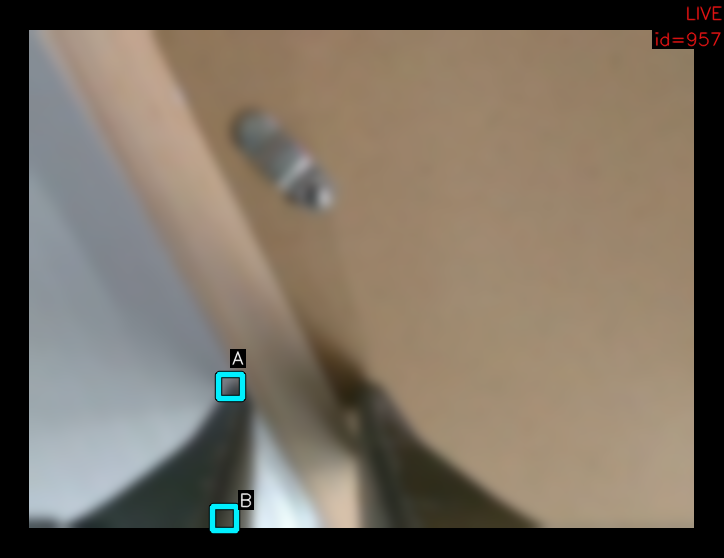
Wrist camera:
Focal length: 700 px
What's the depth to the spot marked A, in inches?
Around 5 inches.
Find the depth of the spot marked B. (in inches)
I'd say 3 inches.
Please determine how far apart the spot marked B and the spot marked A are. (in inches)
That's roughly 2 inches.
